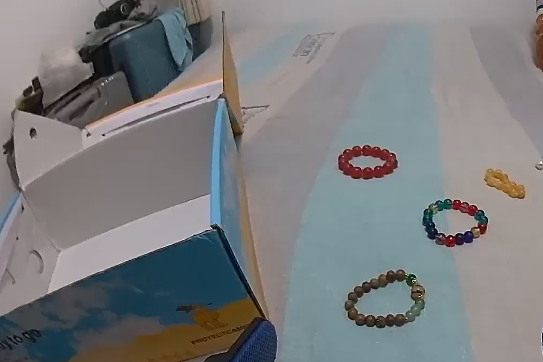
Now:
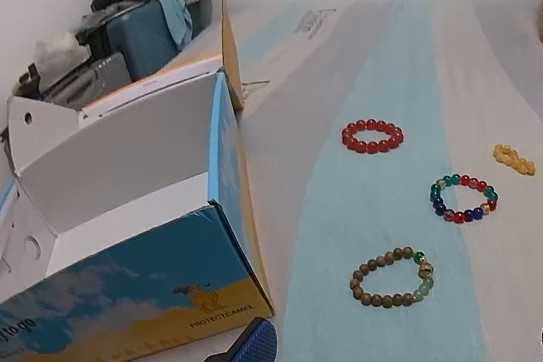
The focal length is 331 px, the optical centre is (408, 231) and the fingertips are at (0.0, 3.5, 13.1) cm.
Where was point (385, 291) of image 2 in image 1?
[378, 312]
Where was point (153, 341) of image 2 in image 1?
[156, 356]
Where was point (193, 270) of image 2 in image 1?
[195, 289]
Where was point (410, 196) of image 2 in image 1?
[404, 220]
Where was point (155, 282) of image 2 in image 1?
[160, 299]
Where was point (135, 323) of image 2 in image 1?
[139, 337]
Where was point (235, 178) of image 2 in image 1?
[235, 202]
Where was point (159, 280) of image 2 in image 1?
[164, 298]
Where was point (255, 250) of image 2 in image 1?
[254, 272]
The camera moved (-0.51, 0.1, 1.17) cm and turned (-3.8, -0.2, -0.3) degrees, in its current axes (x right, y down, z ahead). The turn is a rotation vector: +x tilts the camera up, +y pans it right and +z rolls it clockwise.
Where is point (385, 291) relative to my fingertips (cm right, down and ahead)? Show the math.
Match in image 1: (378, 312)
Lens distortion: small
Corrected for the turn = (378, 312) rotated by (3.8, 0.2, 0.3) degrees = (379, 289)
Parallax in x = 379 - 385 = -6 px, too small to triangulate
Estimated depth ~ 25.3 cm
Right of the camera = (x - centre x) * depth / focal length = (385 - 408) * 25.3 / 331 = -1.8 cm
Down from the camera = (y - centre y) * depth / focal length = (291 - 231) * 25.3 / 331 = 4.6 cm
Offset = (right, down, depth) - fingertips = (-1.8, 4.6, 25.3) - (0.0, 3.5, 13.1) = (-1.8, 1.1, 12.2) cm
Between the fingers? no
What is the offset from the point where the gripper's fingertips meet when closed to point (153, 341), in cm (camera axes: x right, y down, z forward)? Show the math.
Match in image 1: (156, 356)
Lens distortion: too large to triangulate
Estimated depth ~ 18.9 cm
Right of the camera ~ -19.8 cm
Down from the camera ~ 8.6 cm
Offset = (right, down, depth) - fingertips = (-19.8, 8.6, 18.9) - (0.0, 3.5, 13.1) = (-19.8, 5.1, 5.8) cm
Between the fingers? no
